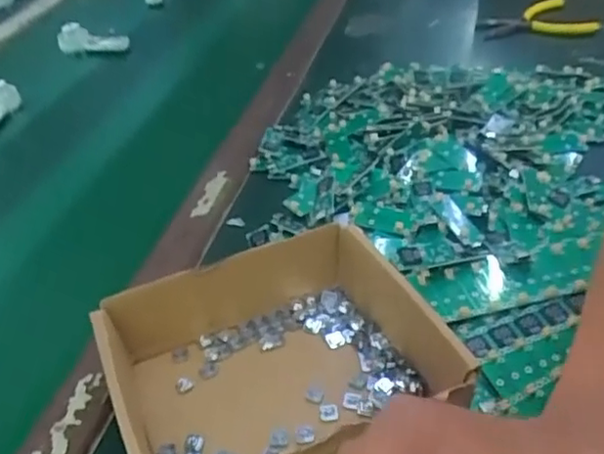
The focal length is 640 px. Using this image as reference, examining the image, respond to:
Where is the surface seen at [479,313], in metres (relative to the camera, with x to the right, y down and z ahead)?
(0.110, 0.054, 0.395)

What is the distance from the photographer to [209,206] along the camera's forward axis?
0.52 meters

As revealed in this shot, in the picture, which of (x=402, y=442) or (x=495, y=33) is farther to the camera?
(x=495, y=33)

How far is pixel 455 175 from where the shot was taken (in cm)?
50.4

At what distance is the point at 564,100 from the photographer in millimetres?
587

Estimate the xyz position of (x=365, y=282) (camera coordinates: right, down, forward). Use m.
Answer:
(0.039, 0.034, 0.394)

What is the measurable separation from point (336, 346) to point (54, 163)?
0.50 meters

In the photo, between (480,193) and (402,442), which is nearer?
(402,442)

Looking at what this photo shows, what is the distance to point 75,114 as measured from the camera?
30.44 inches

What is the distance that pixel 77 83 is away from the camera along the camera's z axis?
0.78m

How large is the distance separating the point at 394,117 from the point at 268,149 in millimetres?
114

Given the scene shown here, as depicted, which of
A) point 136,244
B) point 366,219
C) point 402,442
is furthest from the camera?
point 136,244

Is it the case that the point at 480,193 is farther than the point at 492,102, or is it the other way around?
the point at 492,102

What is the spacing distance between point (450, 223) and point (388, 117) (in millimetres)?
145

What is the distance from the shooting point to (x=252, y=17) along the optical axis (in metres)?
0.94

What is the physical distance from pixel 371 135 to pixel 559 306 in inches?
8.69

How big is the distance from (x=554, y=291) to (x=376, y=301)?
0.372 ft

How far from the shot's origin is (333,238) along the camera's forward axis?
0.40 meters

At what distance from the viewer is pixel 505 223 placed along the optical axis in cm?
46.0

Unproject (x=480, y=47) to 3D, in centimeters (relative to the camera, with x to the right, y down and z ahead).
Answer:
(20.2, -20.3, 73.5)

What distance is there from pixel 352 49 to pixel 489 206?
0.35m

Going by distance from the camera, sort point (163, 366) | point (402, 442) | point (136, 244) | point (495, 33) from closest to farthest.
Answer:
point (402, 442), point (163, 366), point (495, 33), point (136, 244)

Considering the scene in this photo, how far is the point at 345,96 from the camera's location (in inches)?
24.66
